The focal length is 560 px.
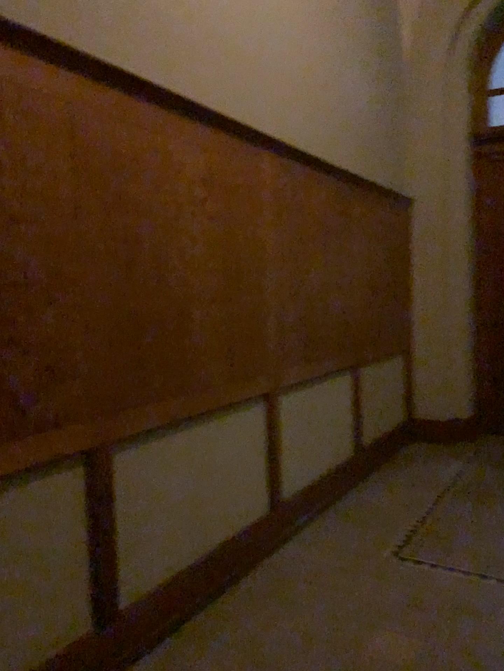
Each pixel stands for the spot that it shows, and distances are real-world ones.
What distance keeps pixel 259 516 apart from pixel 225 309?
124 centimetres

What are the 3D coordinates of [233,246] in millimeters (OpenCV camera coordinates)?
(-89, -423, 2910)

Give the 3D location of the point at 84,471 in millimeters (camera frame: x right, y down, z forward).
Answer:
(-607, 523, 2049)

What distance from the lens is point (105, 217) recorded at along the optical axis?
2.11 metres

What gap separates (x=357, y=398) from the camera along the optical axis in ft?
15.0

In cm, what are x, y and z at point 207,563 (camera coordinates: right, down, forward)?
(-21, 114, 271)

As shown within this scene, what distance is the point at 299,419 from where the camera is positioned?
3645 millimetres

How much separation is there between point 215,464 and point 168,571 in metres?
0.56

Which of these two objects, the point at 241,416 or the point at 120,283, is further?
the point at 241,416

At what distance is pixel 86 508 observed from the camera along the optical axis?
206cm

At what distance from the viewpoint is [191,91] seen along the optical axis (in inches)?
104

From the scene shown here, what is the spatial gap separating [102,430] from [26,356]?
0.45m

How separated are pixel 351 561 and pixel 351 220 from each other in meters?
2.53

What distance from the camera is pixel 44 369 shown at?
74.0 inches

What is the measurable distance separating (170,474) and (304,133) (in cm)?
239

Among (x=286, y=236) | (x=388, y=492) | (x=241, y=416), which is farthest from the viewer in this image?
(x=388, y=492)

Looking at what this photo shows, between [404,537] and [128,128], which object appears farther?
[404,537]

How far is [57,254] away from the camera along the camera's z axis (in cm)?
192

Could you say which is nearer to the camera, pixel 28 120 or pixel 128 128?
pixel 28 120

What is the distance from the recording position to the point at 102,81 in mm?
2078

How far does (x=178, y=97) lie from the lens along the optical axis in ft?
8.25

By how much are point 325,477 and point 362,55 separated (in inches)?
133

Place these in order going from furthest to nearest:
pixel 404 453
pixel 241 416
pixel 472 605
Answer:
pixel 404 453
pixel 241 416
pixel 472 605
